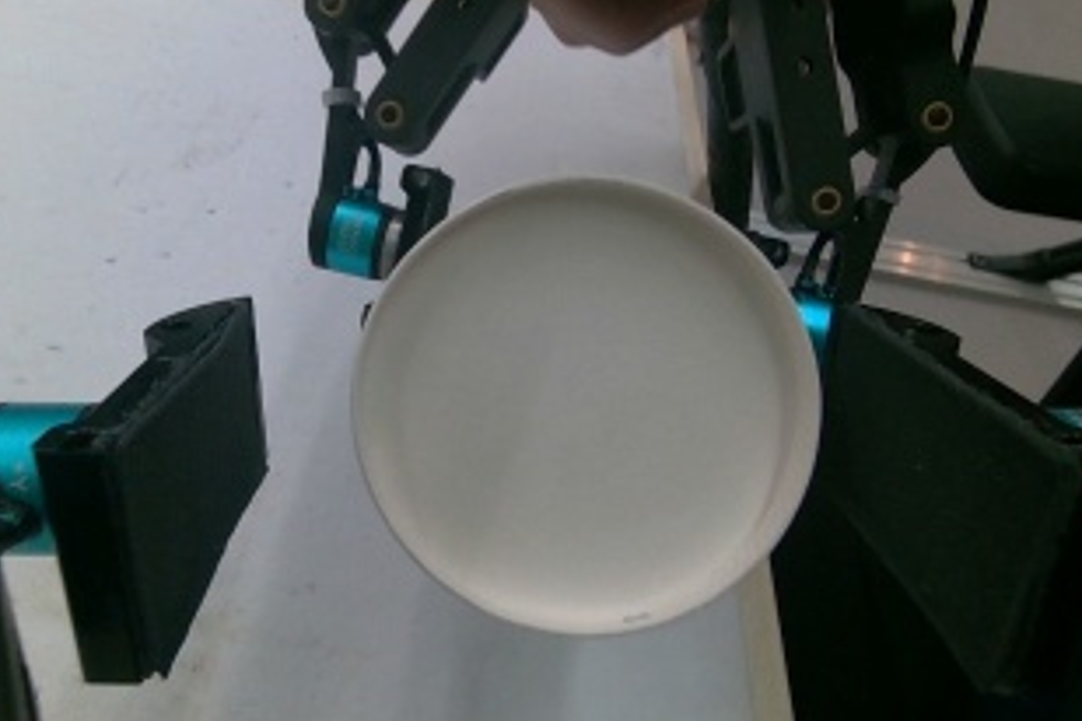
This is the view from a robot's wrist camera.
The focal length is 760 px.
the paper cup seen at column 586, row 393 width:
0.05 m
the paper cup seen at column 586, row 393 camera range:
0.08 m
